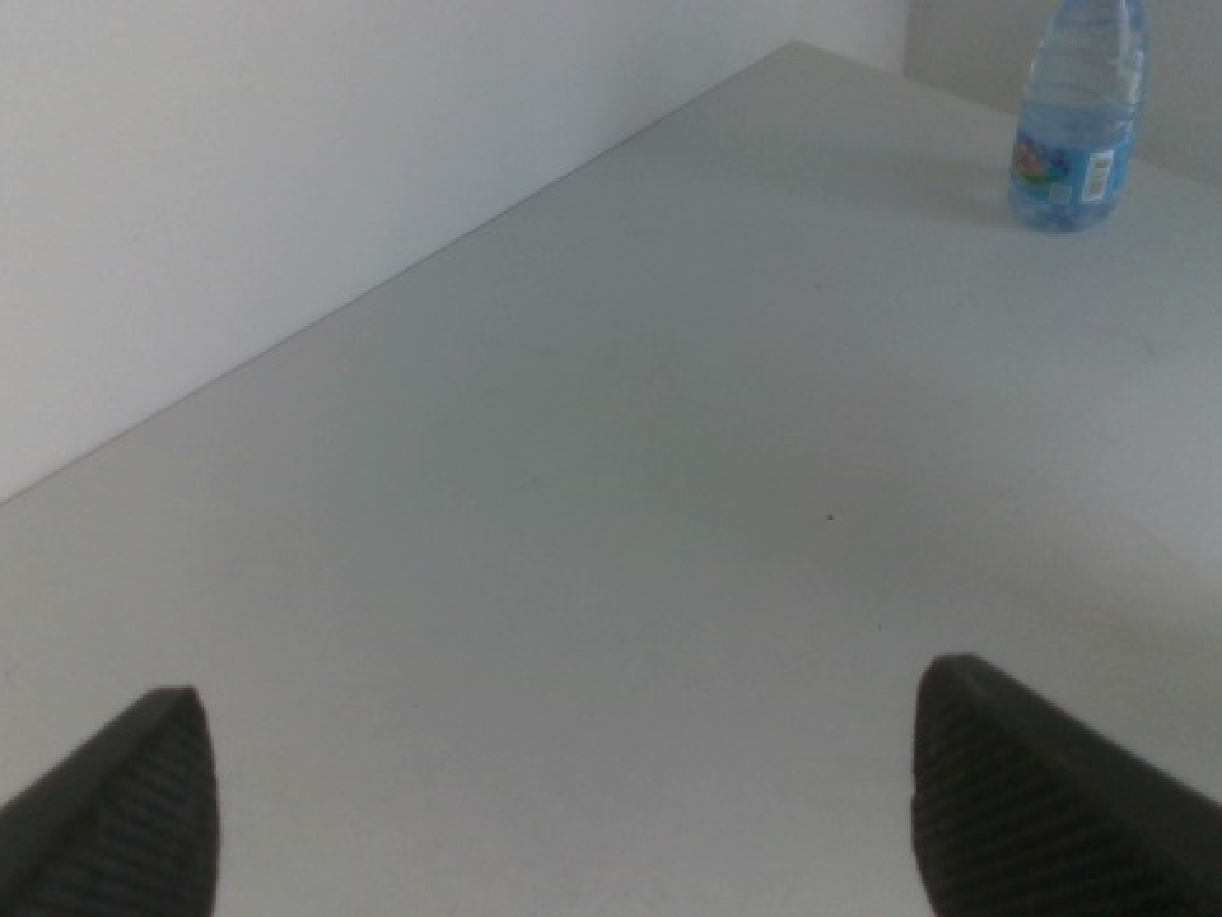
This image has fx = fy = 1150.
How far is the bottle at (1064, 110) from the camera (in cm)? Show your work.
True size ≈ 6.2 cm
Edge pixels: (1024, 103), (1137, 123)
Size in the image = √((1137 - 1024)² + (123 - 103)²) = 115 px
Depth = focal length × true size / size in the image = 1150 × 6.2 / 115 = 62.0 cm
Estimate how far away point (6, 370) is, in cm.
62.9
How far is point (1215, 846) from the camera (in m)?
0.08
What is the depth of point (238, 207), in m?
0.67
